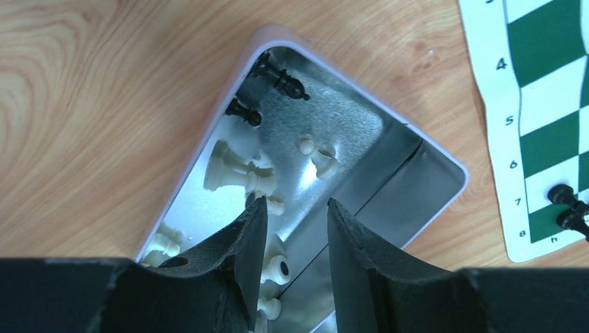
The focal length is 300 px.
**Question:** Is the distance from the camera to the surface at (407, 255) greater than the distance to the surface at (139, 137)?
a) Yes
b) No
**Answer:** b

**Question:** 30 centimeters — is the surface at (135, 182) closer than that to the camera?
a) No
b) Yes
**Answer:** b

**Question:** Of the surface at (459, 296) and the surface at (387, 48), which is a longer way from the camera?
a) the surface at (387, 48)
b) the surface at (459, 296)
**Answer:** a

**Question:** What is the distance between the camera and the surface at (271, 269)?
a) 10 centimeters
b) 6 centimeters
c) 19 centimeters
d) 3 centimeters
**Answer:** c

